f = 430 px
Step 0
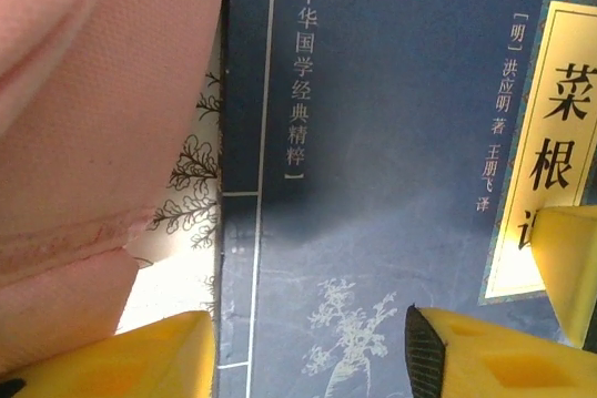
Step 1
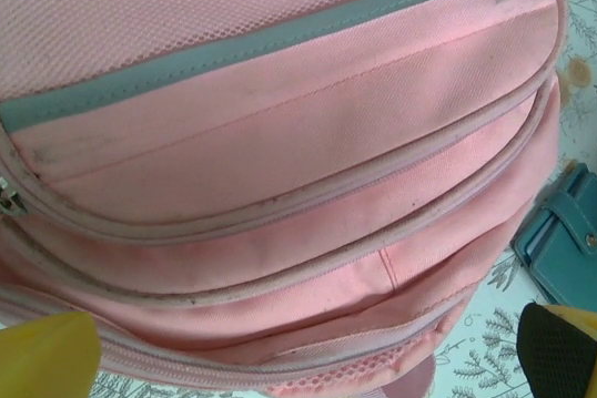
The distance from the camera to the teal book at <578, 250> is 31 cm.
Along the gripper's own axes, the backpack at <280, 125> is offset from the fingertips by 1 cm to the left, 2 cm up and 8 cm forward.
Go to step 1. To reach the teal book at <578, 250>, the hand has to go right.
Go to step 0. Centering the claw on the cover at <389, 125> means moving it 2 cm to the right and 3 cm up.
